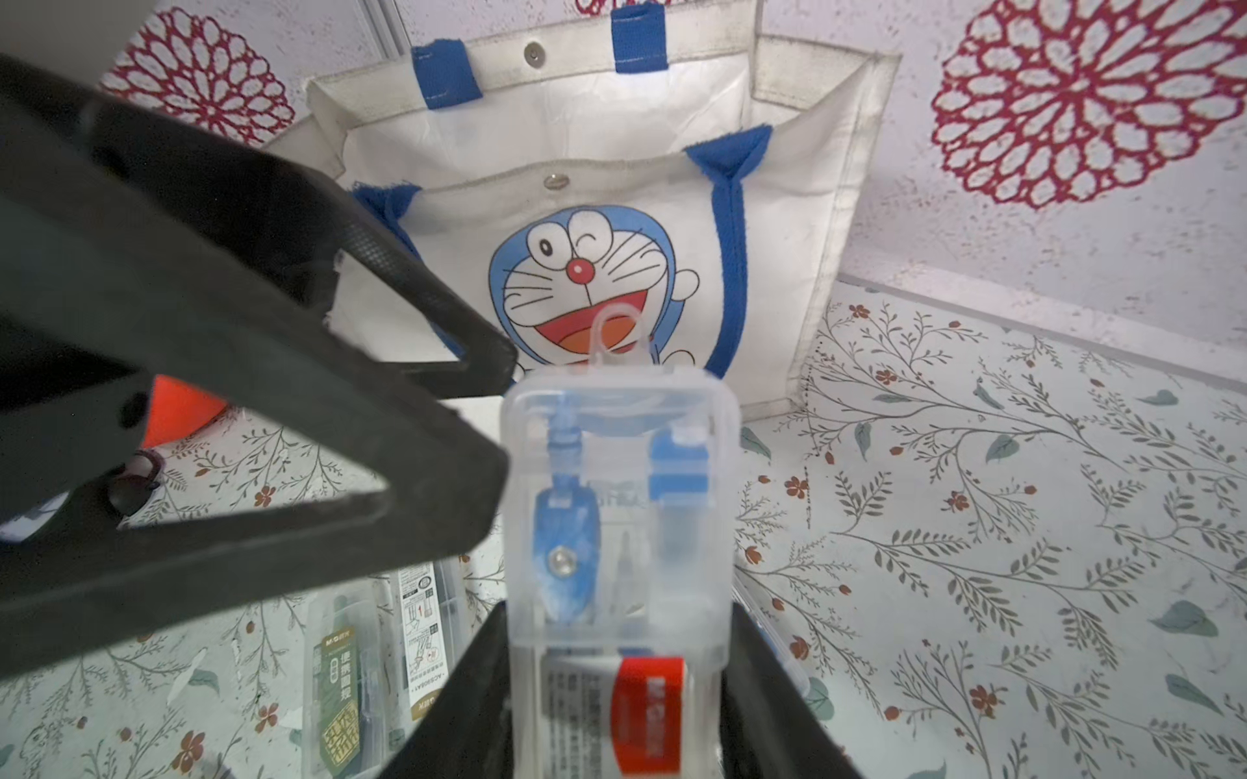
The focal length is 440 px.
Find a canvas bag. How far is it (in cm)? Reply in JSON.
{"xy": [543, 220], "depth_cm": 22.8}
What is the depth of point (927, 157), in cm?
38.6
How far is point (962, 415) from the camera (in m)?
0.348
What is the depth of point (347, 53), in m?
0.576
